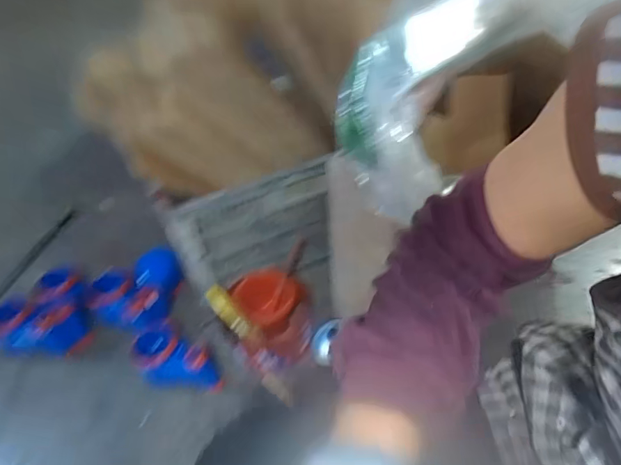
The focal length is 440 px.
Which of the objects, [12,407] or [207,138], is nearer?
[207,138]

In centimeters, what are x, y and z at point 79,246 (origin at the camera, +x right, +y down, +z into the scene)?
(-56.3, 3.3, 108.1)

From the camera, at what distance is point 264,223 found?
31.55 inches

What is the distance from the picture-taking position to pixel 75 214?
105.4cm

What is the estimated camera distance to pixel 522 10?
54.2 centimetres

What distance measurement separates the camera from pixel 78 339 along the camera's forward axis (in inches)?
31.10

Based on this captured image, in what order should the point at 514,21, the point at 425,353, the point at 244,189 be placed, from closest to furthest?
the point at 425,353 < the point at 514,21 < the point at 244,189

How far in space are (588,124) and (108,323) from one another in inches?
31.83

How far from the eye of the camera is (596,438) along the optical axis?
315mm

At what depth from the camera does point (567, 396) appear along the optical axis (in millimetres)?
345

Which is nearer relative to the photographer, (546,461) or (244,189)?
(546,461)

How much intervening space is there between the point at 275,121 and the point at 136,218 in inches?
23.20

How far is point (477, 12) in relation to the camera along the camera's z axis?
1.709ft

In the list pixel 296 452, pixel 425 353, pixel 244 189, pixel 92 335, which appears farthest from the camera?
pixel 92 335

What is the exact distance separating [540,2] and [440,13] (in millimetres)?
149

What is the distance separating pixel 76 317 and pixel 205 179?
352mm

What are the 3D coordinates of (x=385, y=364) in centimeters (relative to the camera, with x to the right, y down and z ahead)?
(4.9, 8.6, 28.7)

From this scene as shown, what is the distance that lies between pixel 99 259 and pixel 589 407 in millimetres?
1070

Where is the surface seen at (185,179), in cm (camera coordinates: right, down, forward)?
(-19.6, -8.2, 69.3)

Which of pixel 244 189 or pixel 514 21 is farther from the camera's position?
pixel 244 189

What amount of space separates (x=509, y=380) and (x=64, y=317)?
720 millimetres

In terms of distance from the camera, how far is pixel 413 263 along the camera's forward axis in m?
0.325

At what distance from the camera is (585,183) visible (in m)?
0.225
